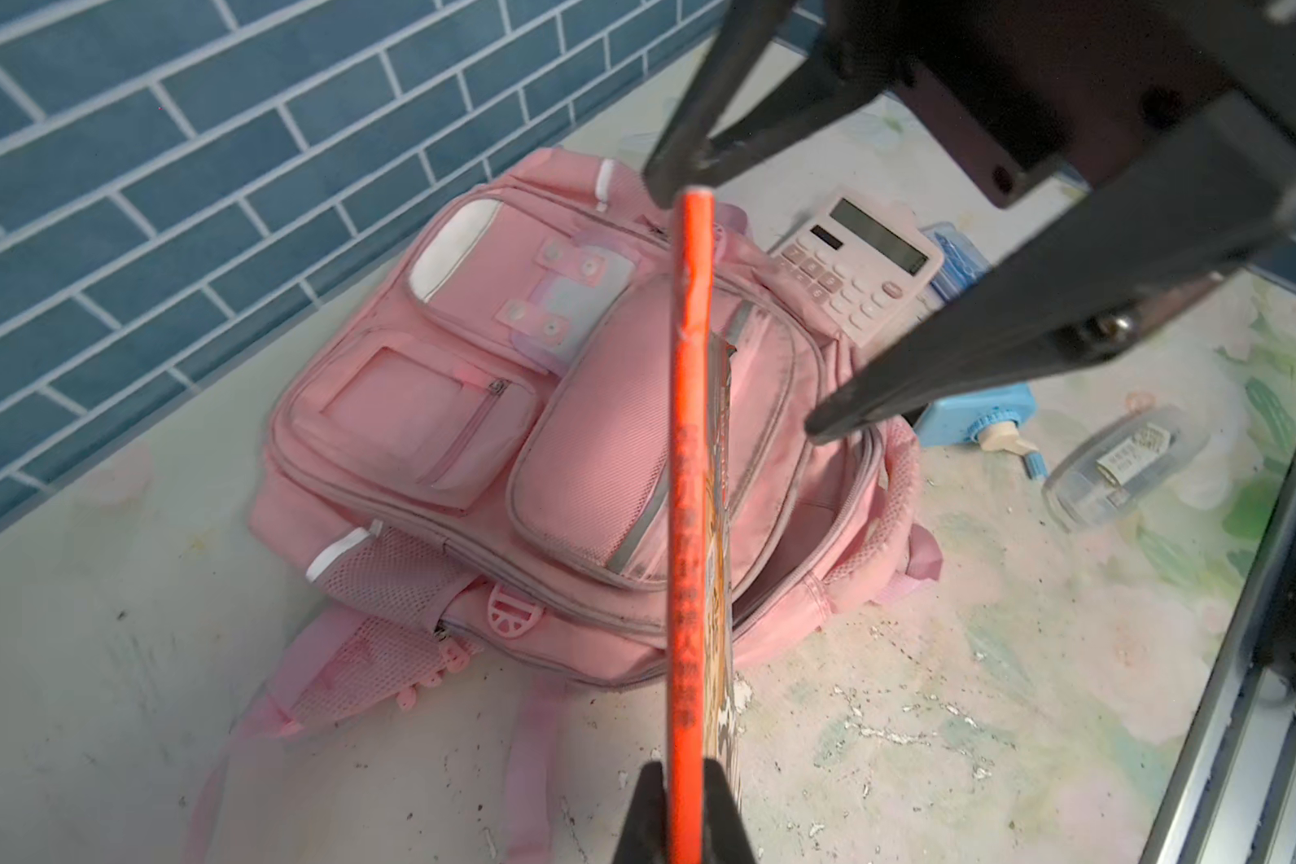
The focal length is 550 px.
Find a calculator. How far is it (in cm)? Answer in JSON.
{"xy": [859, 254], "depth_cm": 48.4}
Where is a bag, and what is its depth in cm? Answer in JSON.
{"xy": [463, 498], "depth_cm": 35.0}
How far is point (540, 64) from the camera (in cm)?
56.4
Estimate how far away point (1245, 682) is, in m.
0.362
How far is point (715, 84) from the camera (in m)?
0.117
